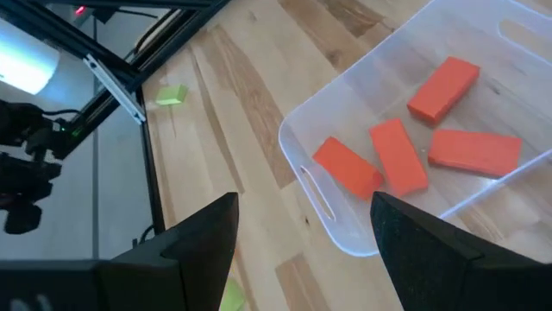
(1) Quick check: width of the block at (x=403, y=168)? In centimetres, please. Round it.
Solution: 3 centimetres wide.
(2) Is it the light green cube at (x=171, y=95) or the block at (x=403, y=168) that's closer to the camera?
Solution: The block is the nearer one.
